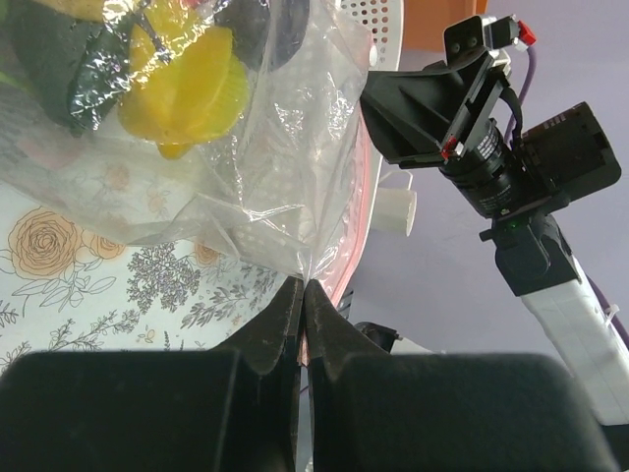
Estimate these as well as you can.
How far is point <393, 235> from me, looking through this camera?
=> I'd estimate 81.6 cm.
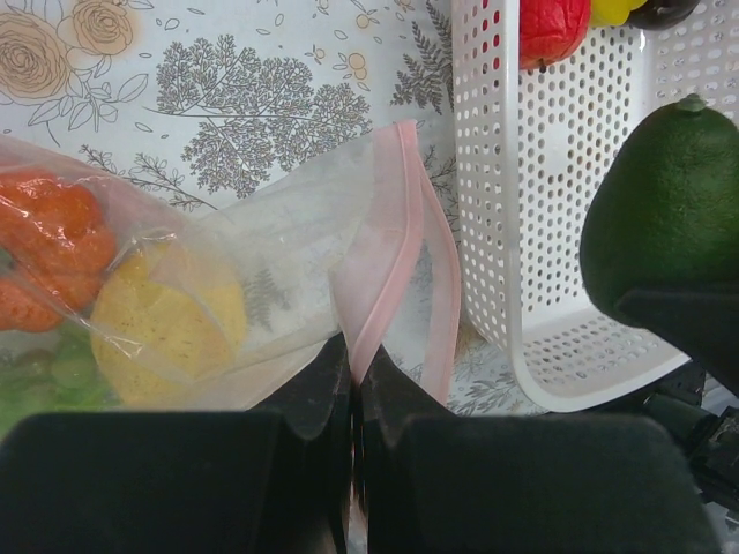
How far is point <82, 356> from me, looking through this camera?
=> I'd estimate 25.0 cm.
